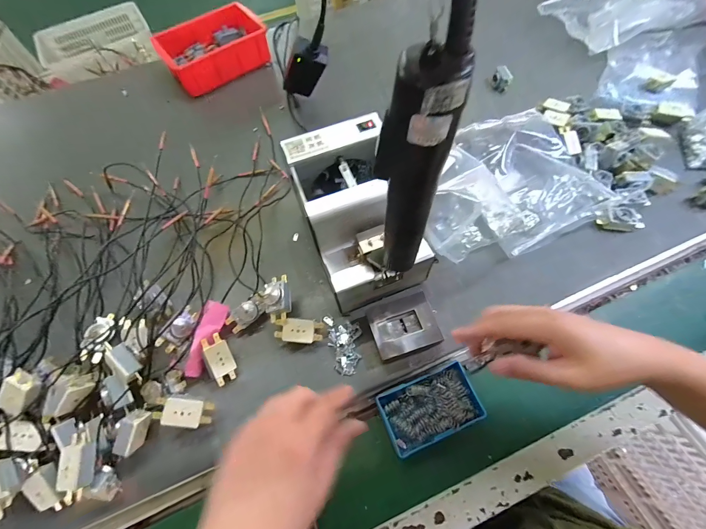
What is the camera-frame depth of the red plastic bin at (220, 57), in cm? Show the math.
Edges: (169, 71), (265, 25)
Real size across the view: about 21.7 cm
Apparent size = sqrt((265 - 169)^2 + (71 - 25)^2) = 106 px
Focal length: about 310 px
Depth = focal length * real size / apparent size = 310 * 21.7 / 106 = 63.5 cm
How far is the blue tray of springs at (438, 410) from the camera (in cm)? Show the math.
Edges: (386, 430), (472, 387)
Real size across the view: about 11.7 cm
Apparent size = sqrt((472 - 386)^2 + (430 - 387)^2) = 96 px
Depth = focal length * real size / apparent size = 310 * 11.7 / 96 = 37.8 cm
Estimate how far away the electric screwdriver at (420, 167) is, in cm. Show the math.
Edges: (444, 44), (388, 271)
Real size across the view: about 16.9 cm
Apparent size = sqrt((444 - 388)^2 + (271 - 44)^2) = 234 px
Depth = focal length * real size / apparent size = 310 * 16.9 / 234 = 22.4 cm
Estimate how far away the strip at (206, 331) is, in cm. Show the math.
Edges: (219, 302), (189, 378)
Real size across the view: about 10.2 cm
Apparent size = sqrt((219 - 189)^2 + (378 - 302)^2) = 82 px
Depth = focal length * real size / apparent size = 310 * 10.2 / 82 = 38.6 cm
